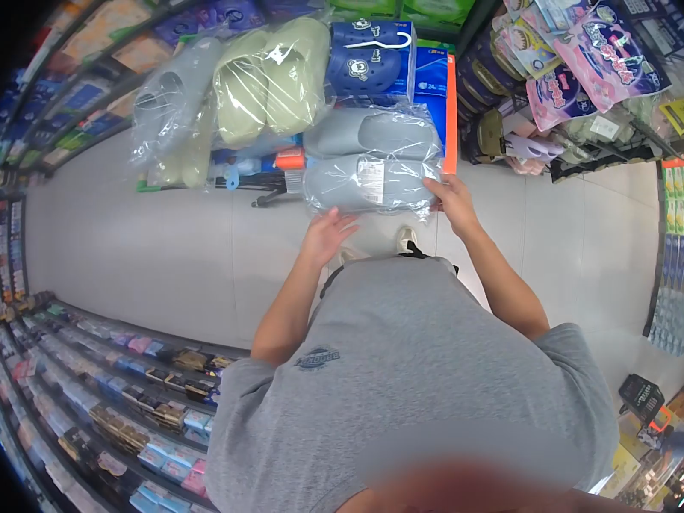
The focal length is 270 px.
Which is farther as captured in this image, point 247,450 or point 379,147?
point 379,147

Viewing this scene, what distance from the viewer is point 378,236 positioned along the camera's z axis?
1.42 m

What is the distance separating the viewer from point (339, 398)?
20.2 centimetres

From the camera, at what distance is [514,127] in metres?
0.79

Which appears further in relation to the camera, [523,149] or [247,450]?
[523,149]

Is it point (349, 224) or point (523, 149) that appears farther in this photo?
point (523, 149)

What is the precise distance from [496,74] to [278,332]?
1031 millimetres

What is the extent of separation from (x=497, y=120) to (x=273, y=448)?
47.37 inches

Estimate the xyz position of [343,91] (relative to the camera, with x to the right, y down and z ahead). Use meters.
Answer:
(-0.004, -0.305, 0.419)

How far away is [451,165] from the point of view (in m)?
0.57

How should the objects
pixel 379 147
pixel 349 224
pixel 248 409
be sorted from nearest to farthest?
pixel 248 409 < pixel 379 147 < pixel 349 224

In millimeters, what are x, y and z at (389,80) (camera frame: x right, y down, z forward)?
(76, -308, 382)

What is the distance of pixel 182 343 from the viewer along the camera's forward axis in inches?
62.54

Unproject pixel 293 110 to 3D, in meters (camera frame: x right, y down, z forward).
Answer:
(-0.083, -0.235, 0.376)

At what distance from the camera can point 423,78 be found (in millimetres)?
472

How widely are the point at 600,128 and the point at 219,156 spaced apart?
3.312 ft

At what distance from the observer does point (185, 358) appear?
1373 millimetres

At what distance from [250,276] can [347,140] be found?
130.0 centimetres

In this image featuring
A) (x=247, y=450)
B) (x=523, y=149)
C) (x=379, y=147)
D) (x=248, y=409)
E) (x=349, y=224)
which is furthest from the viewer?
(x=523, y=149)

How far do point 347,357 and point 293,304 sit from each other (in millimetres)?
236

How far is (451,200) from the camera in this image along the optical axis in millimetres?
424

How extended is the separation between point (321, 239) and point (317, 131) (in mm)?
214

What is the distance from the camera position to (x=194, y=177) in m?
0.51
